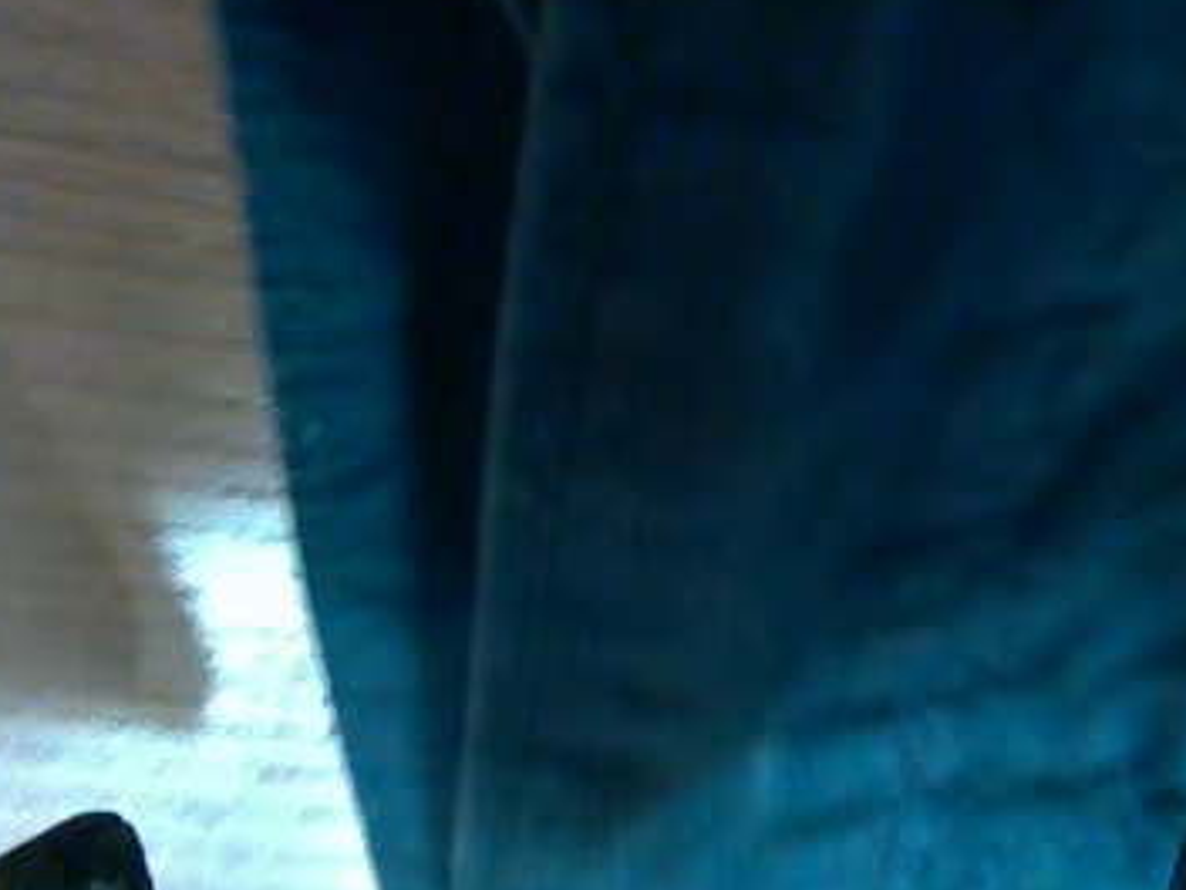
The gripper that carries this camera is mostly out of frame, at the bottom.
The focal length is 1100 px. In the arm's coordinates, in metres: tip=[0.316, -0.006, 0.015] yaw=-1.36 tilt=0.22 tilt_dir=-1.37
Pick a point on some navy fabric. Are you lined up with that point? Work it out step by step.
Navy fabric: pixel (999, 291)
Going straight down, the gripper lands at: (599, 676)
Gap right in the picture: about 0.041 m
Gap up in the picture: about 0.041 m
Picture right, in the arm's axes = (cos(yaw), sin(yaw)) = (cos(-1.36), sin(-1.36)) = (0.209, -0.978)
Picture up, in the arm's axes = (-sin(yaw), cos(yaw)) = (0.978, 0.209)
Move = gap right * picture right + gap up * picture up = 0.041 * (0.209, -0.978) + 0.041 * (0.978, 0.209) = (0.049, -0.032) m
Target = tip + move = (0.316, -0.006) + (0.049, -0.032) = (0.365, -0.038) m
Length of the move = sqrt(0.049^2 + (-0.032)^2) = 0.059 m
Lined up (within 0.02 m)? 0.059 >= 0.02, so no
